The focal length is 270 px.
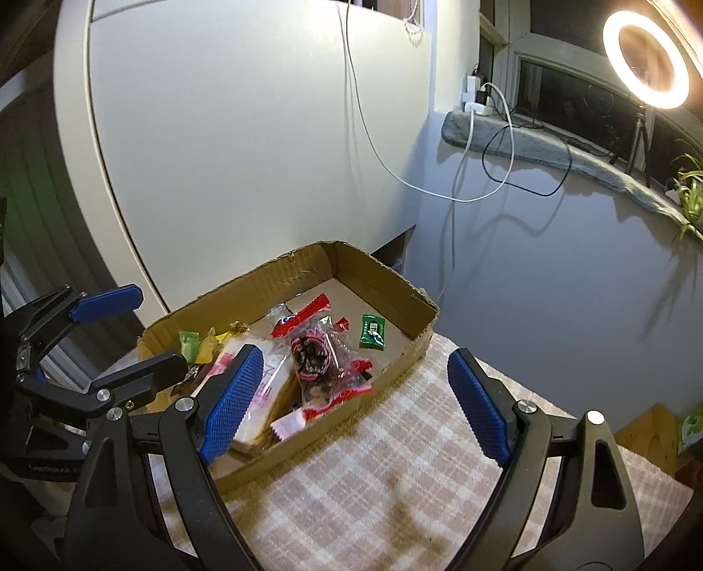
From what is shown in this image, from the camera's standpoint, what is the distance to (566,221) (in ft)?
1.418

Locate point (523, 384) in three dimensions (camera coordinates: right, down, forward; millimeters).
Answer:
(535, 339, 682)

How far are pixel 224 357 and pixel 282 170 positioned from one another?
0.257 meters

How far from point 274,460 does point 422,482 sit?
0.120 m

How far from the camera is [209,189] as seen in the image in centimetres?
28.0

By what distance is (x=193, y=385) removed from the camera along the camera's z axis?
203 millimetres

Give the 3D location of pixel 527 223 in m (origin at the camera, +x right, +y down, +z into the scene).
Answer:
(0.390, -0.120, 0.506)

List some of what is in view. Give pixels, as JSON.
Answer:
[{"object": "cardboard box", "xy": [422, 347]}]

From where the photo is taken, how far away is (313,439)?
0.187m

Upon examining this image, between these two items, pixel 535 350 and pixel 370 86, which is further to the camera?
pixel 535 350

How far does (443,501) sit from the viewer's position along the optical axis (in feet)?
0.506

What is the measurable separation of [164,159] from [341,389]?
28.5 cm

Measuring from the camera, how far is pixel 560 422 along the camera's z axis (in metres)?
0.060

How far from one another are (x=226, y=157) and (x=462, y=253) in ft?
1.962

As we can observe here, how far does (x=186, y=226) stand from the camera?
27.7 cm

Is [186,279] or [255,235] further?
[255,235]

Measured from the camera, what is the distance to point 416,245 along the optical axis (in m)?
0.776
